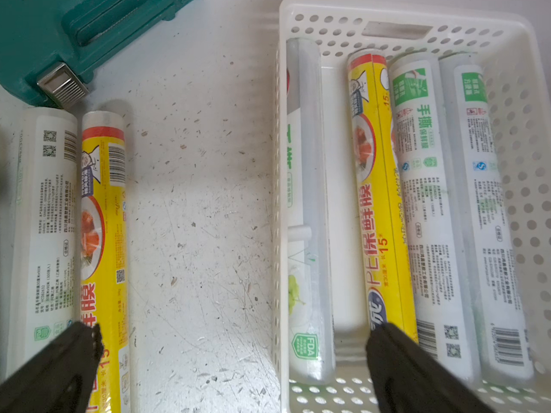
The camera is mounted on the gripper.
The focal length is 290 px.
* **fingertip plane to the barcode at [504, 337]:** 10 cm
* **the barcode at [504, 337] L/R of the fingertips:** right
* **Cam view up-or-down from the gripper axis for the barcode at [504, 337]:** down
